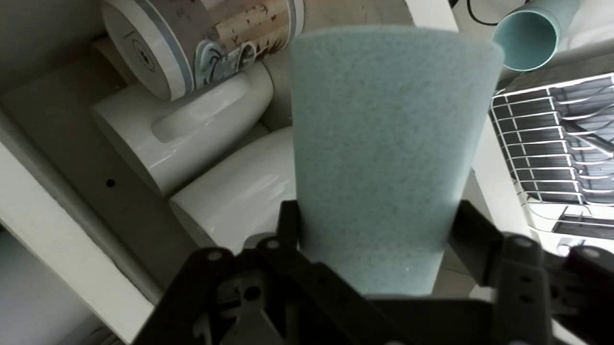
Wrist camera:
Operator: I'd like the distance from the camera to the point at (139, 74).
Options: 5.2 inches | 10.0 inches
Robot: 10.0 inches
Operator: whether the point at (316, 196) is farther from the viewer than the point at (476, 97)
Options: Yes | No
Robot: Yes
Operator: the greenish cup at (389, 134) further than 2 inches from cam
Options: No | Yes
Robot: Yes
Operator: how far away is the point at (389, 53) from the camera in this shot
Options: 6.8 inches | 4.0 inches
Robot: 4.0 inches
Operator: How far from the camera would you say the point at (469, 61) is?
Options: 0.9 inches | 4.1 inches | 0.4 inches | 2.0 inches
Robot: 4.1 inches
